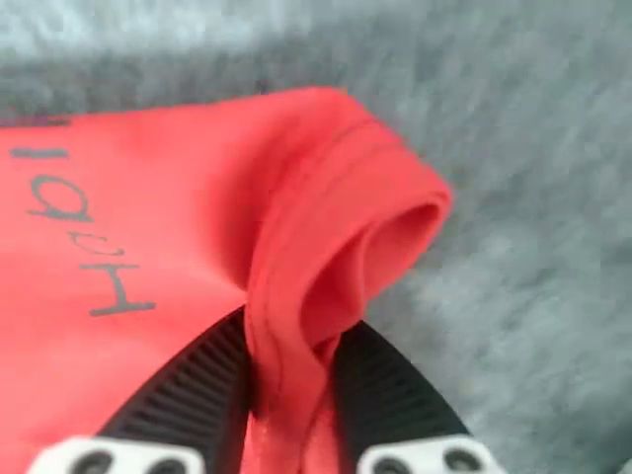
Query: i need the depth for the surface at column 73, row 231
Tell me briefly.
Result: The depth is 4.4 in.
Query: Estimate the distance that separates the surface at column 187, row 92 and the surface at column 524, row 47. Tell me briefly.
Result: Looks like 2.9 in.
Query: Who is nearer to the camera, the surface at column 589, row 427 or the surface at column 187, row 92? Tell me briefly.
Result: Closer: the surface at column 187, row 92
Query: I need to know: is the surface at column 266, row 338 nearer the camera than the surface at column 502, row 321 is?
Result: Yes.
Query: What's the distance to the surface at column 431, row 421 from the camera position? Tell me briefly.
Result: Around 3.3 in.
Query: Let me know the depth of the surface at column 524, row 47. Tell me briefly.
Result: Estimated at 3.7 in.
Query: The surface at column 266, row 338 and the surface at column 73, row 231: distance? Tell me briefly.
Result: Straight line: 2.2 in.
